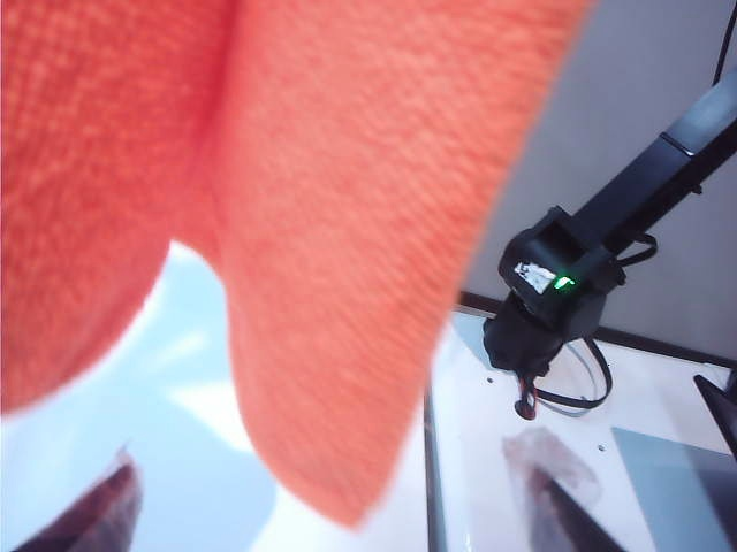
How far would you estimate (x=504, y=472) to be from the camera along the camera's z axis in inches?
15.40

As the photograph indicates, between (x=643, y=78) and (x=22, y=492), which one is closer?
(x=22, y=492)

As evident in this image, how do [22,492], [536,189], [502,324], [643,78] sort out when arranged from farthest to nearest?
[536,189] → [643,78] → [502,324] → [22,492]

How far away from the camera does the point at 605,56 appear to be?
3.387 ft

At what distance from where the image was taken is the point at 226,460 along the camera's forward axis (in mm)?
329

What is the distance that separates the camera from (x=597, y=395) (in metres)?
0.480

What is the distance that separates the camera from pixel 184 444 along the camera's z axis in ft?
1.076

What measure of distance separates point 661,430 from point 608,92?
2.725 feet

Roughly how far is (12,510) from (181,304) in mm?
173

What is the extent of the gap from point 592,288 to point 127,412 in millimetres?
328

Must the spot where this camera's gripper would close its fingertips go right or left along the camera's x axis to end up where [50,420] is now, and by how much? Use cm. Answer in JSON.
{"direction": "left", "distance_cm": 18.7}

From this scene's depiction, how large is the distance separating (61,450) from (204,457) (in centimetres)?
7.9

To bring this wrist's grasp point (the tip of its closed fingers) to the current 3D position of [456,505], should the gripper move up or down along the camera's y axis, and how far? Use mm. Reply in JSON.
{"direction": "down", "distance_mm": 119}

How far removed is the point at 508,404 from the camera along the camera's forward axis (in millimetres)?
441

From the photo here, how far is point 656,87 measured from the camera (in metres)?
1.071

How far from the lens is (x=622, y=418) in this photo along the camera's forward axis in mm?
468

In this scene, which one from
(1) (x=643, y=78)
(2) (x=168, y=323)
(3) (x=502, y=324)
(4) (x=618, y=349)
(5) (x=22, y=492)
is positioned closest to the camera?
(5) (x=22, y=492)

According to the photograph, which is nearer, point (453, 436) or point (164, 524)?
point (164, 524)

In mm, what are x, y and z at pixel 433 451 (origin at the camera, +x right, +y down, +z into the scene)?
(41, 129, 388)

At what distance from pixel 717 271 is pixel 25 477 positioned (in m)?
1.541

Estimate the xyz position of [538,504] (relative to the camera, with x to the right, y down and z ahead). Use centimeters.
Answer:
(2.7, 3.9, 9.0)

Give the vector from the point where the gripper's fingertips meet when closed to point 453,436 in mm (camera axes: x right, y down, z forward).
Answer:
(67, 85, 307)

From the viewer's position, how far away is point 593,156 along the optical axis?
1183mm

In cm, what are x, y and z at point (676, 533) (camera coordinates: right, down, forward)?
(22.4, 19.3, 39.4)

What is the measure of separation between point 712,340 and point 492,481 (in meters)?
1.509

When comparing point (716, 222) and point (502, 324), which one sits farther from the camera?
point (716, 222)

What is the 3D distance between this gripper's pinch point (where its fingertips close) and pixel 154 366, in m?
0.304
